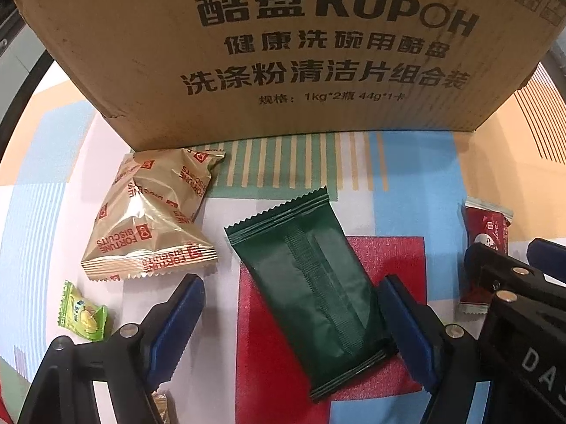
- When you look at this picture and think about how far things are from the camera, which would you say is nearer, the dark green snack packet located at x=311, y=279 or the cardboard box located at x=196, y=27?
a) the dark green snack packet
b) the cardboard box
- b
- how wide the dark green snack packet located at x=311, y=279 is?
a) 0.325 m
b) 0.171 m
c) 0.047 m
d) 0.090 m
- c
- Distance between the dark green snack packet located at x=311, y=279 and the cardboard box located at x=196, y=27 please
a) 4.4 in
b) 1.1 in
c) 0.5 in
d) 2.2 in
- a
